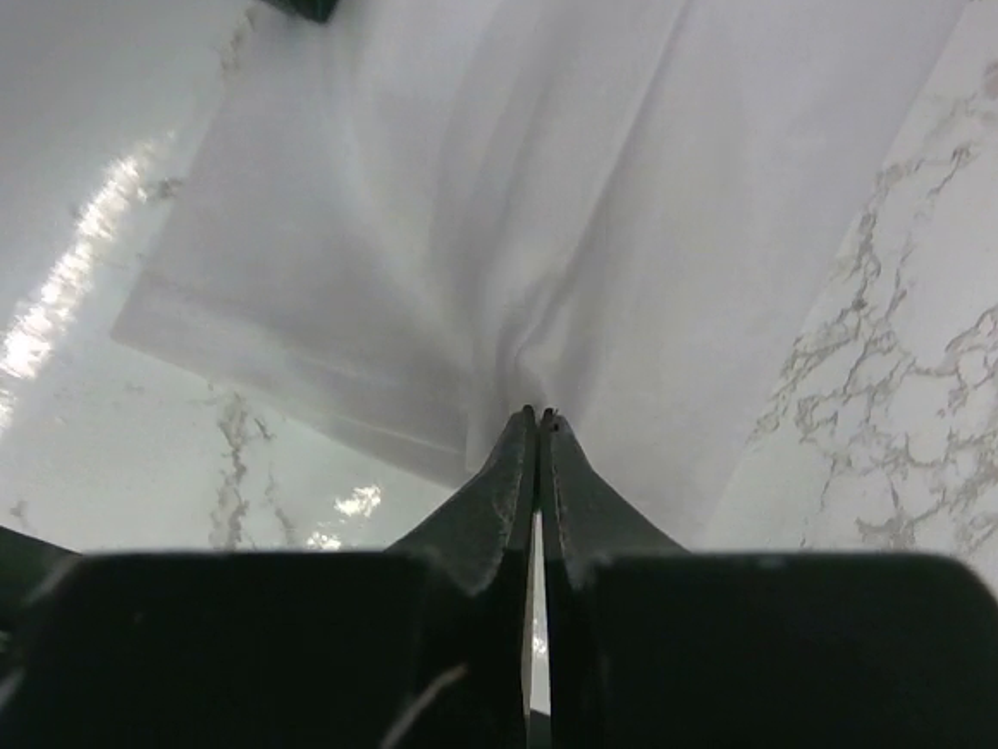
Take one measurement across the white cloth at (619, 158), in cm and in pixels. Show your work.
True size ≈ 17.6 cm
Edge pixels: (331, 23), (830, 258)
Size in the image = sqrt((830 - 331)^2 + (258 - 23)^2) = 552 px
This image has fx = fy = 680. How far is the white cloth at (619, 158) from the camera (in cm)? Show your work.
Distance from the camera = focal length * true size / size in the image = 680 * 17.6 / 552 = 21.7 cm
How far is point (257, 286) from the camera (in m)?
0.181
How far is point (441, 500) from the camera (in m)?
0.208
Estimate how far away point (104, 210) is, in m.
0.167
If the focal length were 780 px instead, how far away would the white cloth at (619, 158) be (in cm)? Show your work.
Distance from the camera = focal length * true size / size in the image = 780 * 17.6 / 552 = 24.9 cm
